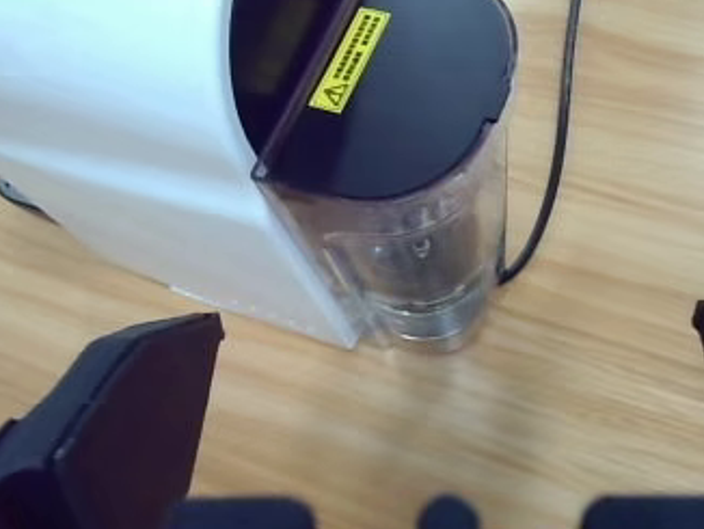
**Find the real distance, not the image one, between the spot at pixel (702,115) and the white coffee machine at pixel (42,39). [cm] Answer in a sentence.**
The direct distance between the spot at pixel (702,115) and the white coffee machine at pixel (42,39) works out to 36 cm.

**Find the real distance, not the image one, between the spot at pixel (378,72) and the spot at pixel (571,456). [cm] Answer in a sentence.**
The direct distance between the spot at pixel (378,72) and the spot at pixel (571,456) works out to 21 cm.

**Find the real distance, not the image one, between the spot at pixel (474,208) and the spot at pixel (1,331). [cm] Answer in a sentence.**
The direct distance between the spot at pixel (474,208) and the spot at pixel (1,331) works out to 33 cm.

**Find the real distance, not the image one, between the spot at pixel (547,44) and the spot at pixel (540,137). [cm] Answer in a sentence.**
The direct distance between the spot at pixel (547,44) and the spot at pixel (540,137) works out to 8 cm.

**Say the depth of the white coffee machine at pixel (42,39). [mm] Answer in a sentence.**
The estimated depth of the white coffee machine at pixel (42,39) from the camera is 226 mm.

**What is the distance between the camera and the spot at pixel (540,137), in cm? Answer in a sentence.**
Relative to the camera, the spot at pixel (540,137) sits at a depth of 41 cm.

